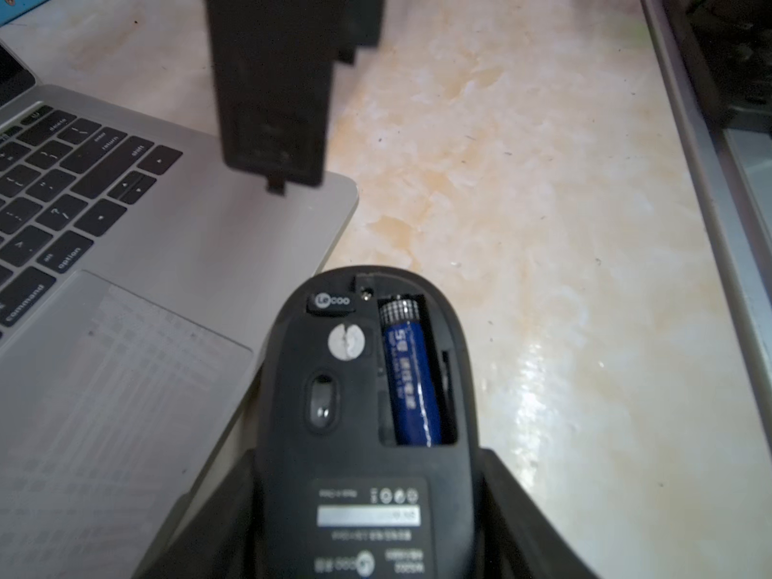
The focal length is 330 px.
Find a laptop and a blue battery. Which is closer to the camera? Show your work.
Laptop: at (102, 264), depth ≈ 13.3 cm
Blue battery: at (417, 419), depth ≈ 8.1 cm
Comparison: 8.1 < 13.3
Answer: blue battery
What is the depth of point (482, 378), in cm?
11.5
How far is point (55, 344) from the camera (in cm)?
11.7
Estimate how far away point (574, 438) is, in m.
0.105
